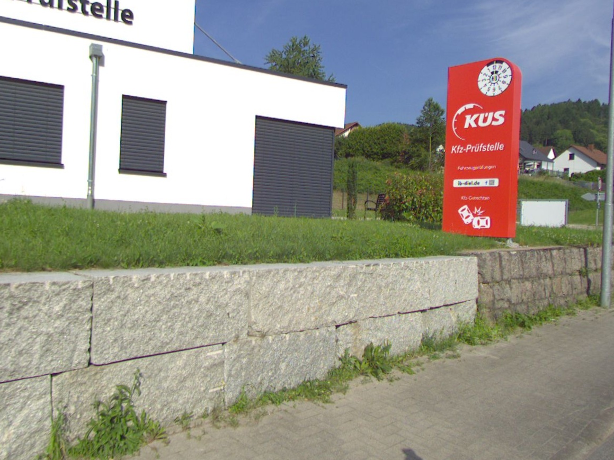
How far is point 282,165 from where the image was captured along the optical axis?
12157 millimetres

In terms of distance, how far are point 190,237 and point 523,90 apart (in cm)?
707

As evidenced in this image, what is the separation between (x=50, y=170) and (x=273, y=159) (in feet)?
16.0

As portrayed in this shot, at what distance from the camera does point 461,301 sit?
21.2ft

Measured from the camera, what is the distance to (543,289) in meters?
8.05

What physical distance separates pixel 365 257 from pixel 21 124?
7019mm

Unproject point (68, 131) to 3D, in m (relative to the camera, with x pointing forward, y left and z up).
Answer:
(9.38, 4.47, 1.77)

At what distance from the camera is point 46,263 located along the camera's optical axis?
3261mm

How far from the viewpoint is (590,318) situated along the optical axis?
7.96 m

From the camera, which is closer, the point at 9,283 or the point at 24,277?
the point at 9,283

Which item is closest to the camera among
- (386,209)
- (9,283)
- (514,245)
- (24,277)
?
(9,283)

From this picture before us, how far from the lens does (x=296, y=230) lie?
6.19 m

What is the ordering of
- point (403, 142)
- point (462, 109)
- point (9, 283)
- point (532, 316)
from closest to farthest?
point (9, 283), point (532, 316), point (462, 109), point (403, 142)

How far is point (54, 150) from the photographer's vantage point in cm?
929

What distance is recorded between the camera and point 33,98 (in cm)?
905

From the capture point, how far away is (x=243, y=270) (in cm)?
392

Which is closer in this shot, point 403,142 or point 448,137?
point 448,137

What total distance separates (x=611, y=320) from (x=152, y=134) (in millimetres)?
8337

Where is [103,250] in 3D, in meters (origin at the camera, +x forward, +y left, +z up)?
(3.71, 1.49, -0.14)

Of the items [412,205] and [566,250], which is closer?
[566,250]

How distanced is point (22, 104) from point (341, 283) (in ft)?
24.3

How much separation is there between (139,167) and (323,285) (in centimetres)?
686

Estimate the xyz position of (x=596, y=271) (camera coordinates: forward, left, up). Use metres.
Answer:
(9.85, -5.00, -0.70)
